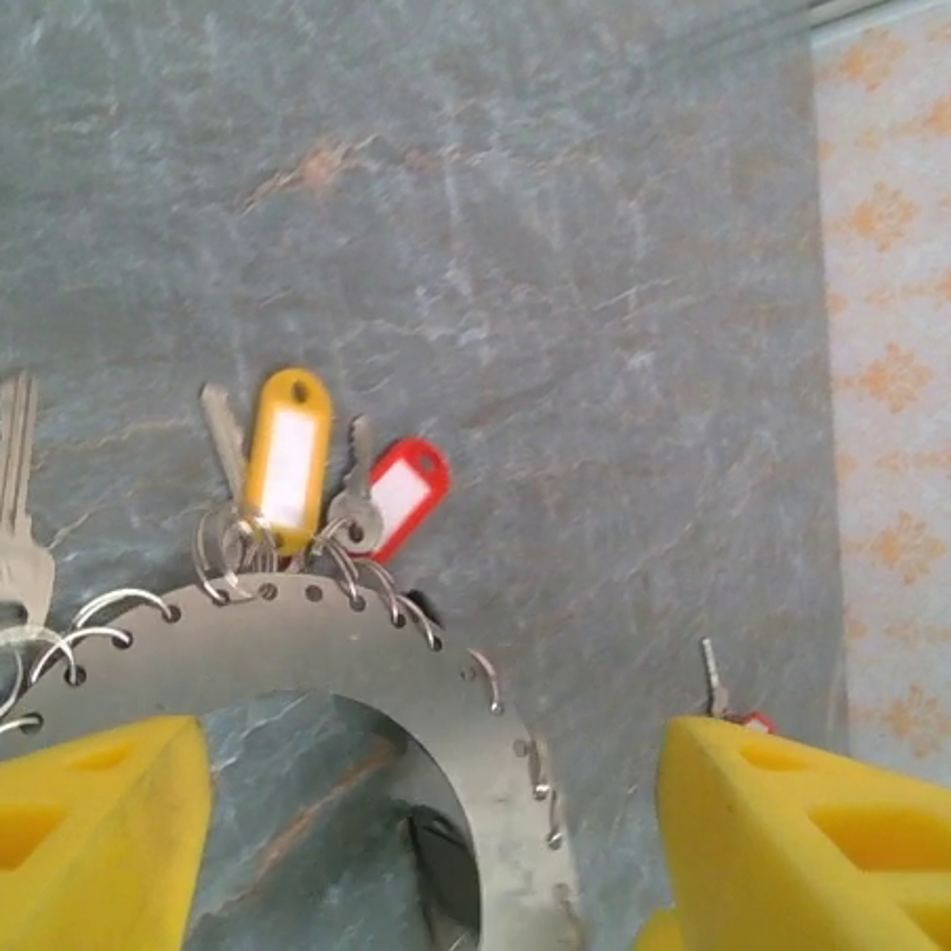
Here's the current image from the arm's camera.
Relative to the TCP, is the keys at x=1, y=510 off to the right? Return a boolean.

False

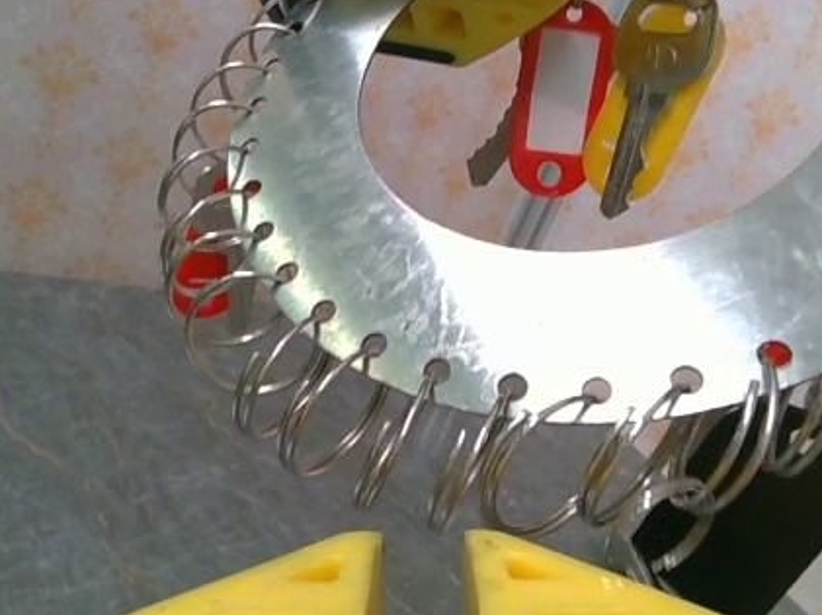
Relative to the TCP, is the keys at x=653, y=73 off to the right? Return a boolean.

True

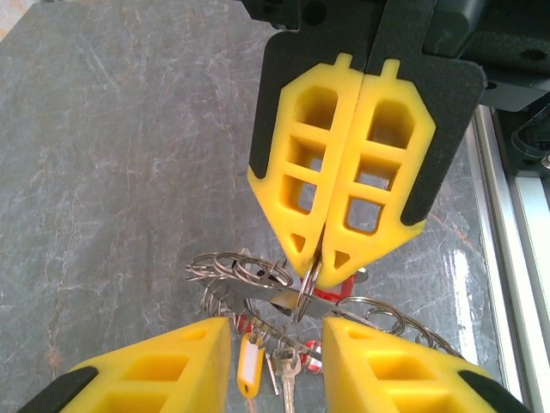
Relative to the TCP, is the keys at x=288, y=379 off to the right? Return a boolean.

True

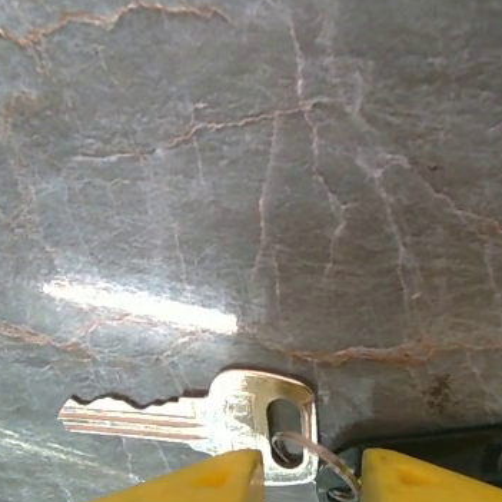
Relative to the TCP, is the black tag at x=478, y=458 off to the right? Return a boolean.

True

